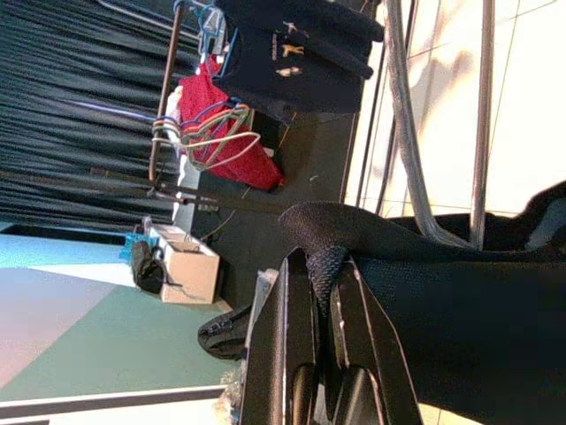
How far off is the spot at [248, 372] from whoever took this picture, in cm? 7
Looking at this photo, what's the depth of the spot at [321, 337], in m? 0.08
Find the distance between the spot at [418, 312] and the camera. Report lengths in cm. 10
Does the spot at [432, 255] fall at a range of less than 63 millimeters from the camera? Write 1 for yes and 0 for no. 0
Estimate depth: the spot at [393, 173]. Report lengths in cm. 111
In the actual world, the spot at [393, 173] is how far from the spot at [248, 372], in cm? 110
